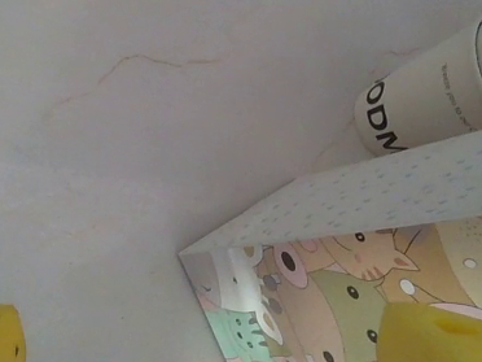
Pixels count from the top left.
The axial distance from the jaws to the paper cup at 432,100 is 245 mm.
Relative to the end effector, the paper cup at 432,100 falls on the right.
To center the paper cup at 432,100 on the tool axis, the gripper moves 155 mm to the right and 50 mm down.
